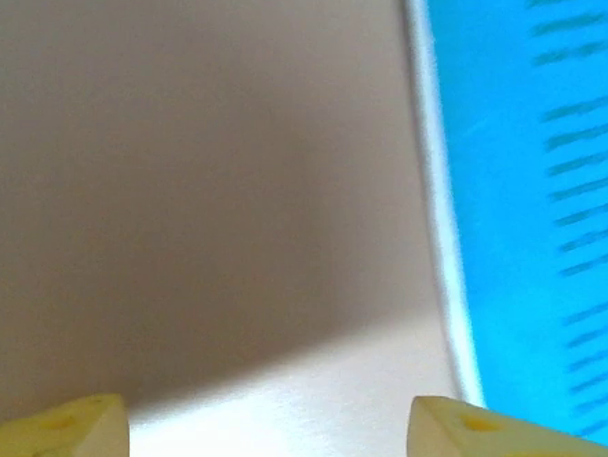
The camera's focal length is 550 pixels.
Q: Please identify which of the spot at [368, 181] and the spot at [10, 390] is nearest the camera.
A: the spot at [10, 390]
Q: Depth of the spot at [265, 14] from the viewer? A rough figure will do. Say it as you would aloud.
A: one hundred two millimetres
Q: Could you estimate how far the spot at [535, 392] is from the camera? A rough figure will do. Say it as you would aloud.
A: one hundred thirty-seven millimetres
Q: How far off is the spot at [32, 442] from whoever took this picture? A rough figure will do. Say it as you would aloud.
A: seventy millimetres
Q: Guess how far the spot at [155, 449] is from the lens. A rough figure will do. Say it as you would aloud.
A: one hundred five millimetres
